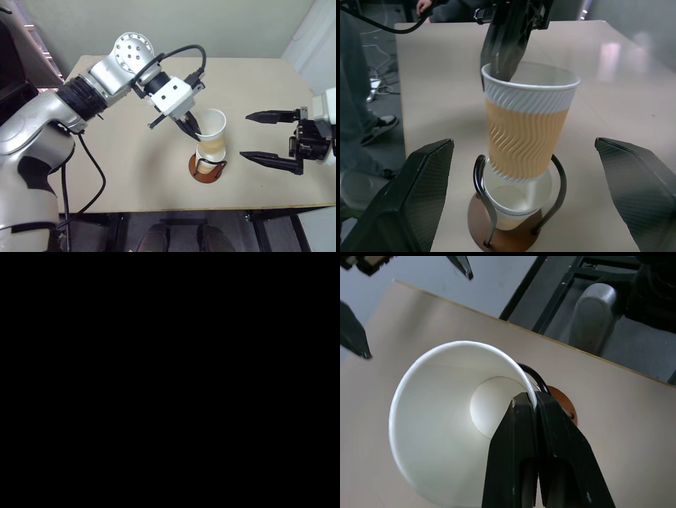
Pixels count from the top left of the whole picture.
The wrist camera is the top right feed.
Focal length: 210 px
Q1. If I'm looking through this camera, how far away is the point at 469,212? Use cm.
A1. Depth: 28.2cm.

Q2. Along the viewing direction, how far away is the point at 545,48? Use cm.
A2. 63.0cm.

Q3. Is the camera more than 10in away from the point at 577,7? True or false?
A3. true

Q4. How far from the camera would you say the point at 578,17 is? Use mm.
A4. Depth: 934mm.

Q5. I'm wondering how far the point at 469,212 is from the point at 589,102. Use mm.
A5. Around 359mm, point to point.

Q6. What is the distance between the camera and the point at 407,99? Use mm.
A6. Depth: 418mm.

